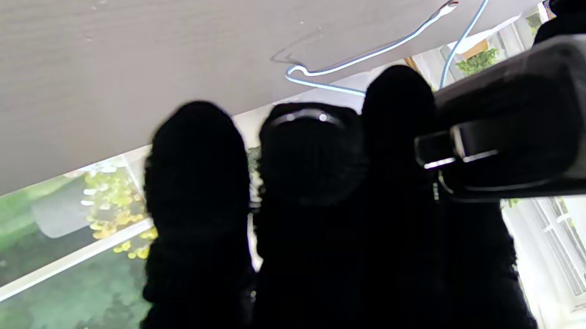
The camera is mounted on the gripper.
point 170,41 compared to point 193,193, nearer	point 193,193
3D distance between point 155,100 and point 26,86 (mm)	108
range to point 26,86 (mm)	184
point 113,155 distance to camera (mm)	427
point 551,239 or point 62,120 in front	point 62,120
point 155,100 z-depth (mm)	290
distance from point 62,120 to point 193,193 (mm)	213
